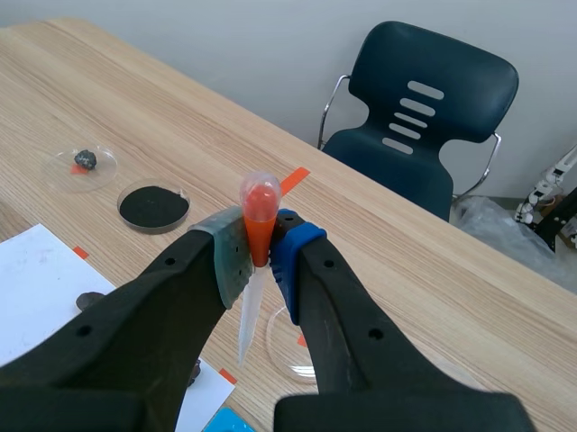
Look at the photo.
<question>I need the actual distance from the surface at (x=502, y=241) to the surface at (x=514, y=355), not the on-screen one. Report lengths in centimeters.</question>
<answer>120.4 cm or so.</answer>
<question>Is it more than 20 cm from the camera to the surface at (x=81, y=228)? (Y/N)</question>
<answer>Y</answer>
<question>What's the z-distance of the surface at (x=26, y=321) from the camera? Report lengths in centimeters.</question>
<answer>33.4 cm from the camera.</answer>
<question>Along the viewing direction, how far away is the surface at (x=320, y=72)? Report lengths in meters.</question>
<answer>About 1.122 m.</answer>
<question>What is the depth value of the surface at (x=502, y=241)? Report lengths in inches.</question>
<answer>57.3 in.</answer>
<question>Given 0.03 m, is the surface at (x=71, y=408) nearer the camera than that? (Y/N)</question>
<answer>N</answer>
